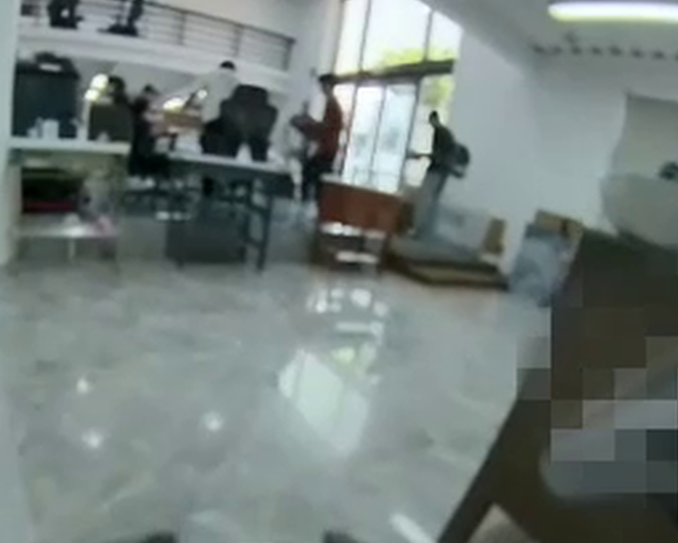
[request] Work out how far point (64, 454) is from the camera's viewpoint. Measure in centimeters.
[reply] 74.7 centimeters
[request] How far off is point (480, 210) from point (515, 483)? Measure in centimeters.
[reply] 499.6 centimeters
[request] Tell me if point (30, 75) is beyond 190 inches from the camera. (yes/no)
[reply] no
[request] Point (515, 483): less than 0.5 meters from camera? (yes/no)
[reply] no
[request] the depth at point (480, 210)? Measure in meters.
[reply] 5.325 meters
